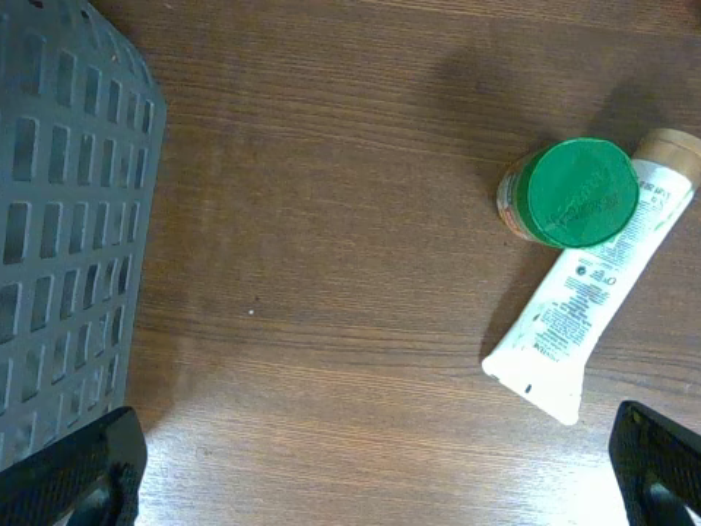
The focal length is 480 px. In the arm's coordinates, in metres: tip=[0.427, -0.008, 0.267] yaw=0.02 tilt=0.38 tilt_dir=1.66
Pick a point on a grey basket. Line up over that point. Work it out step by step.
Grey basket: pixel (40, 104)
Where the gripper would land: (389, 280)
Error right in the image ≈ -0.151 m
Error up in the image ≈ 0.092 m
Image right, in the arm's axes = (cos(yaw), sin(yaw)) = (cos(0.02), sin(0.02)) = (1.000, 0.020)
Image up, in the arm's axes = (-sin(yaw), cos(yaw)) = (-0.020, 1.000)
Move = error right * image right + error up * image up = -0.151 * (1.000, 0.020) + 0.092 * (-0.020, 1.000) = (-0.153, 0.089) m
Goal = tip + move = (0.427, -0.008) + (-0.153, 0.089) = (0.274, 0.081) m
Distance to move = sqrt((-0.153)^2 + 0.089^2) = 0.177 m
Already lined up (within 0.02 m)? 0.177 >= 0.02, so no
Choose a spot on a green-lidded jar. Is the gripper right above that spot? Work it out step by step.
Green-lidded jar: pixel (570, 187)
Where the gripper would land: (389, 280)
Error right in the image ≈ 0.105 m
Error up in the image ≈ 0.065 m
Image right, in the arm's axes = (cos(yaw), sin(yaw)) = (cos(0.02), sin(0.02)) = (1.000, 0.020)
Image up, in the arm's axes = (-sin(yaw), cos(yaw)) = (-0.020, 1.000)
Move = error right * image right + error up * image up = 0.105 * (1.000, 0.020) + 0.065 * (-0.020, 1.000) = (0.104, 0.067) m
Goal = tip + move = (0.427, -0.008) + (0.104, 0.067) = (0.531, 0.059) m
Distance to move = sqrt(0.104^2 + 0.067^2) = 0.124 m
Lined up (within 0.02 m)? 0.124 >= 0.02, so no
